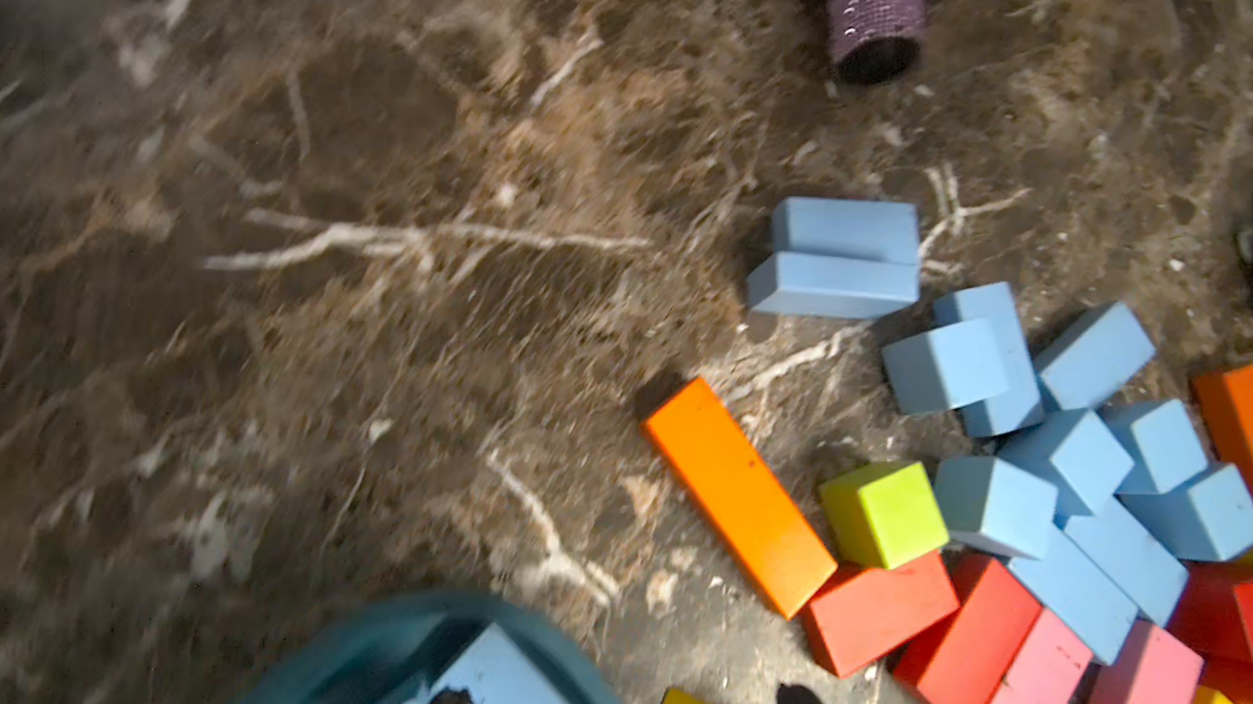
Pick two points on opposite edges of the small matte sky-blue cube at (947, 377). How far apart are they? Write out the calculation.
Physical size ≈ 3.0 cm
Opposite edges: (934, 329), (955, 407)
Apparent size = √((955 − 934)² + (407 − 329)²) = 81 px
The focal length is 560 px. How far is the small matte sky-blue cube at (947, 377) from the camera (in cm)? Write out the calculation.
Depth = focal length × physical size / apparent size = 560 × 3.0 / 81 = 20.7 cm
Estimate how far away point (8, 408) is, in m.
0.189
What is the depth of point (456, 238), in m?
0.224
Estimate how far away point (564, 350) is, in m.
0.225
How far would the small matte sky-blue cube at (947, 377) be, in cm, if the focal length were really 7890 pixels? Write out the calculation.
Depth = focal length × physical size / apparent size = 7890 × 3.0 / 81 = 292.2 cm
